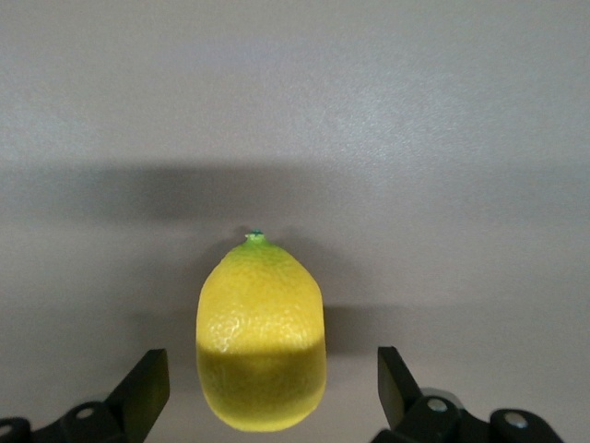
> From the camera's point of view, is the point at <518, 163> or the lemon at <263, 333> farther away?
That would be the point at <518, 163>.
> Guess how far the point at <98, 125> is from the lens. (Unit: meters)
Maybe 0.173 meters.
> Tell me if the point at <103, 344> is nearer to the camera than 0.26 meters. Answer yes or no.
yes
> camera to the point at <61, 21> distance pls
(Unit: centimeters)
Close to 16.5 centimeters.
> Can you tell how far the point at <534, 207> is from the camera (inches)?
Roughly 7.1 inches from the viewpoint.
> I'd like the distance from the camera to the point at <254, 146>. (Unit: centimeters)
About 17.6 centimeters from the camera.
